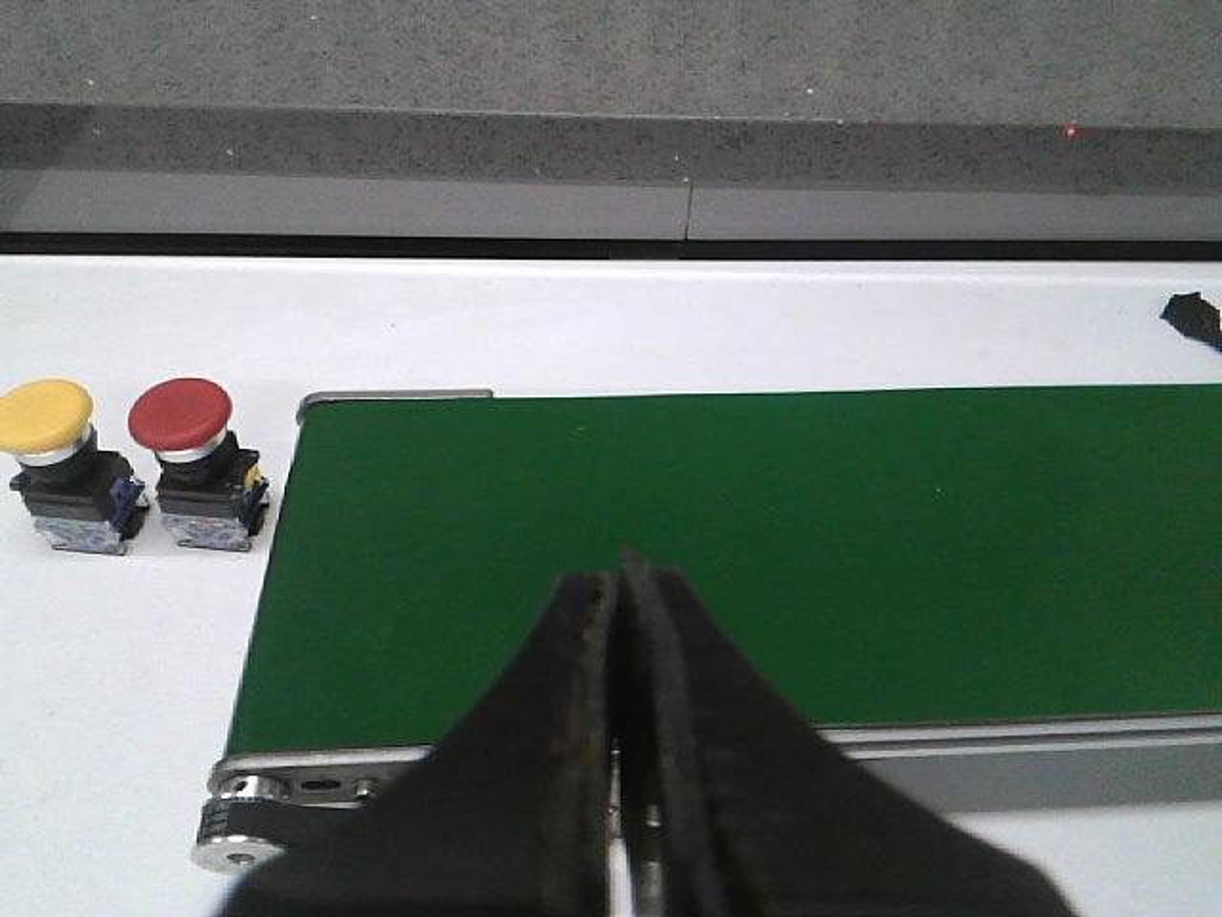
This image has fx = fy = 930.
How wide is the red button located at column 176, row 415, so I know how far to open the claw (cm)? 3.8
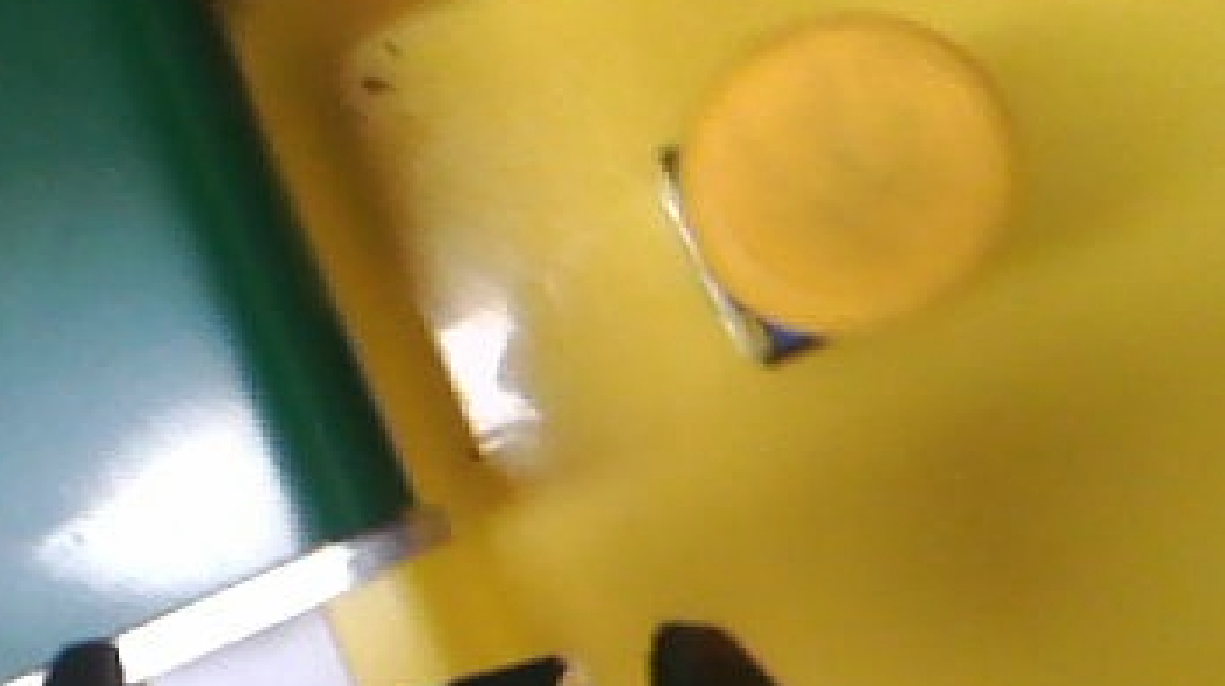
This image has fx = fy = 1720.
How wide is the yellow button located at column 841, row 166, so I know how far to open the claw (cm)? 3.7
